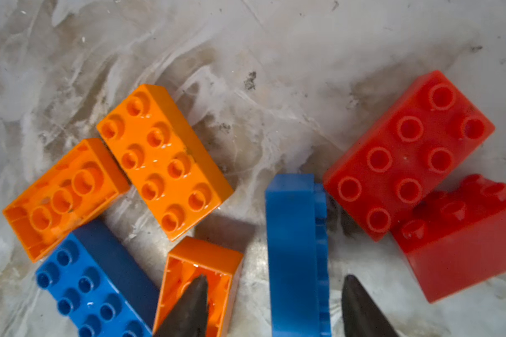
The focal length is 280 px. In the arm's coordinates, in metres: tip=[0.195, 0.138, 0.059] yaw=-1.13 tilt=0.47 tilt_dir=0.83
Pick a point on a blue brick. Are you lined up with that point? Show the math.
Blue brick: at (295, 265)
Where the gripper would land: (280, 265)
Error right in the picture ≈ 0.006 m
Error up in the picture ≈ 0.001 m
Picture right, in the arm's axes = (cos(yaw), sin(yaw)) = (cos(-1.13), sin(-1.13)) = (0.427, -0.904)
Picture up, in the arm's axes = (-sin(yaw), cos(yaw)) = (0.904, 0.427)
Move = error right × picture right + error up × picture up = 0.006 × (0.427, -0.904) + 0.001 × (0.904, 0.427) = (0.003, -0.005) m
New position = tip + move = (0.195, 0.138) + (0.003, -0.005) = (0.198, 0.133) m
Length of the move = √(0.003² + (-0.005)²) = 0.006 m
Lined up (within 0.02 m)? 0.006 < 0.02, so yes
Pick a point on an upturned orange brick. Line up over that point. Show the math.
Upturned orange brick: at (223, 261)
Where the gripper would land: (280, 265)
Error right in the picture ≈ -0.028 m
Error up in the picture ≈ -0.006 m
Picture right, in the arm's axes = (cos(yaw), sin(yaw)) = (cos(-1.13), sin(-1.13)) = (0.427, -0.904)
Picture up, in the arm's axes = (-sin(yaw), cos(yaw)) = (0.904, 0.427)
Move = error right × picture right + error up × picture up = -0.028 × (0.427, -0.904) + (-0.006) × (0.904, 0.427) = (-0.017, 0.023) m
New position = tip + move = (0.195, 0.138) + (-0.017, 0.023) = (0.178, 0.161) m
Length of the move = √((-0.017)² + 0.023²) = 0.029 m
Lined up before the move (within 0.02 m)? 0.029 ≥ 0.02, so no
